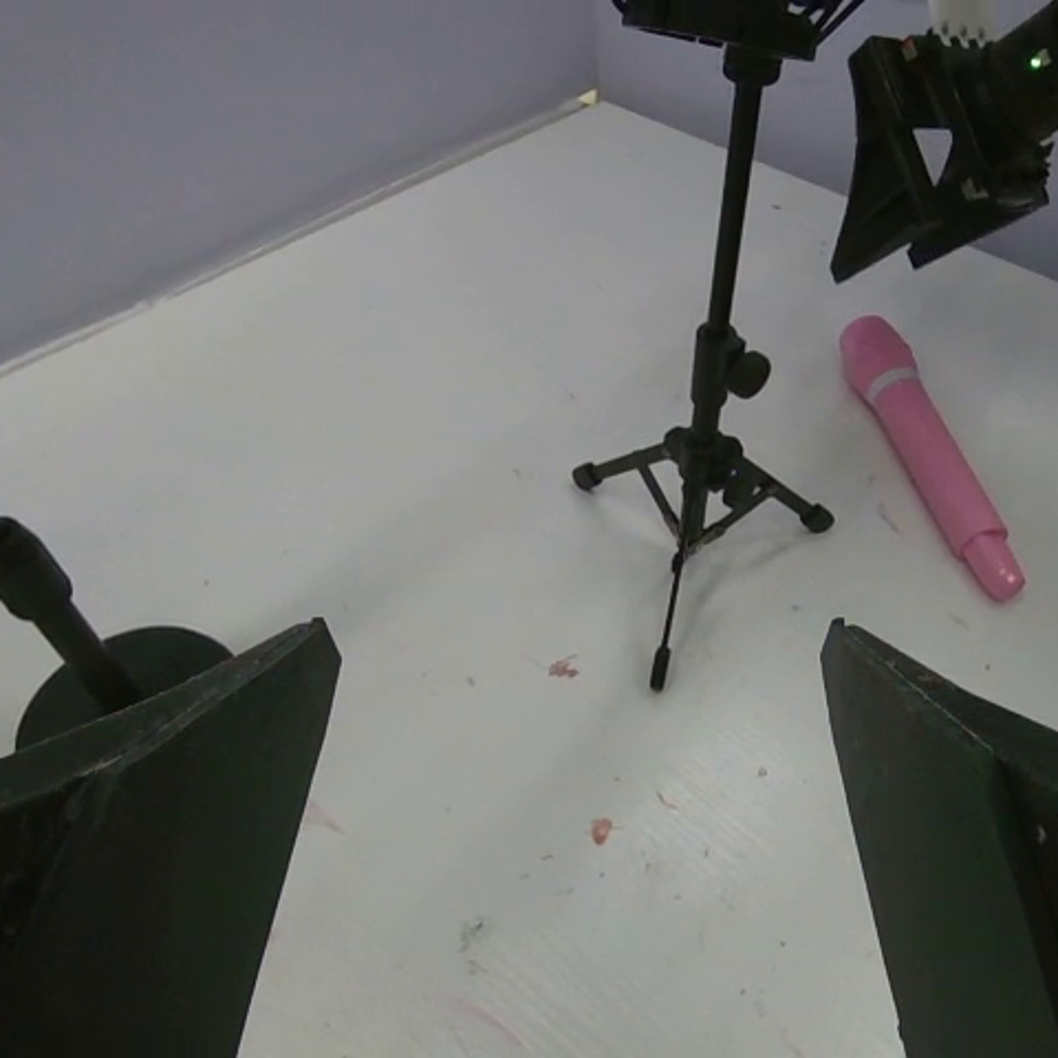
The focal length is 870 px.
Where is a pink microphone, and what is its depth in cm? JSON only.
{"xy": [880, 364], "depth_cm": 59.0}
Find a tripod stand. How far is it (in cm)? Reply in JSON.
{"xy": [713, 463], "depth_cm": 44.3}
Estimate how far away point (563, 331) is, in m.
0.665
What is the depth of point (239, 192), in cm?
70.9
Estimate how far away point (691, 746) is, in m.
0.440
